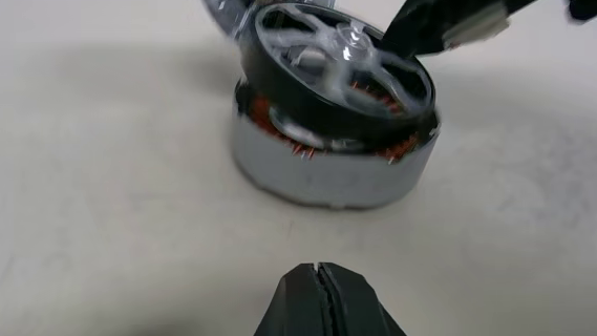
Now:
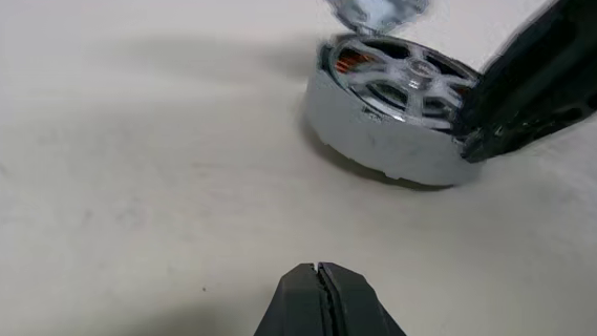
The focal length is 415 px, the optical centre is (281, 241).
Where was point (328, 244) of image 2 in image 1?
[260, 276]
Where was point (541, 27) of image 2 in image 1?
moved
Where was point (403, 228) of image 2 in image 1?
[335, 253]
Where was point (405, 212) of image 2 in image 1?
[337, 236]
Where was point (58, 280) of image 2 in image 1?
out of view
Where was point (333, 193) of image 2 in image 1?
[266, 220]
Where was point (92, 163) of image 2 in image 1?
[18, 202]
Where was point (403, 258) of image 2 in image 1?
hidden
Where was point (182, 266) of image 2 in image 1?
[110, 311]
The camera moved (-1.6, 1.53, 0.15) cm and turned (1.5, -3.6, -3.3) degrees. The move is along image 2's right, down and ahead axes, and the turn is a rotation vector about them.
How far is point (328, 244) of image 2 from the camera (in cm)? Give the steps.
In image 1: (260, 276)
Lens distortion: small
Without the rotation = (260, 276) rotated by (-1.5, 3.6, 3.3) degrees = (284, 286)
Shift in x = 284 − 328 = -44 px
Pixels from centre = 284 − 281 = 3 px
Depth = (focal length × move right − pixels from centre × move ahead) / shift = (415 × (-1.6) − 3 × 0.15) / (-44) = (-664 − 0.45) / (-44) = -664.45 / (-44) = 15.1 cm
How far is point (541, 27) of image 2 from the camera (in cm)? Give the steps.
In image 1: it moved, so can't triangulate
Depth ≈ 13.6 cm
